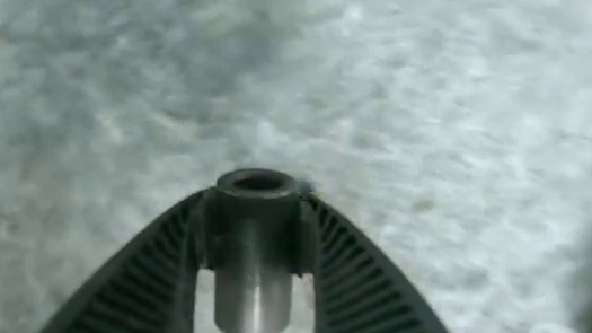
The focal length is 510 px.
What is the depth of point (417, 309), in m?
0.087
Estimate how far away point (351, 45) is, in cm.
17.7
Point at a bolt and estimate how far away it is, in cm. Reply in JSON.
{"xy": [253, 291], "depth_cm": 11.6}
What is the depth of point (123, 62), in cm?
17.5
